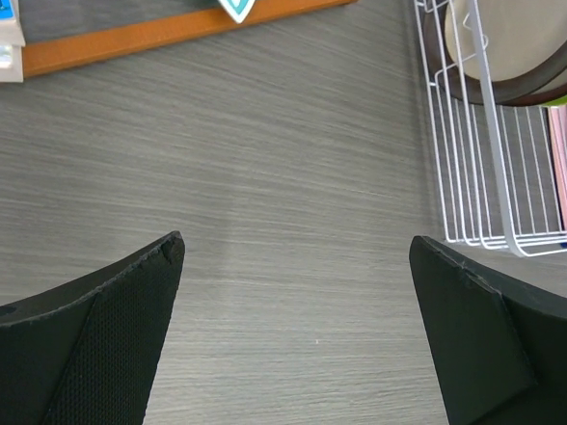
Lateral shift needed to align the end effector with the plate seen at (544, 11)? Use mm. 244 millimeters to the right.
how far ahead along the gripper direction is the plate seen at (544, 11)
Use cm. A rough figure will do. 30 centimeters.
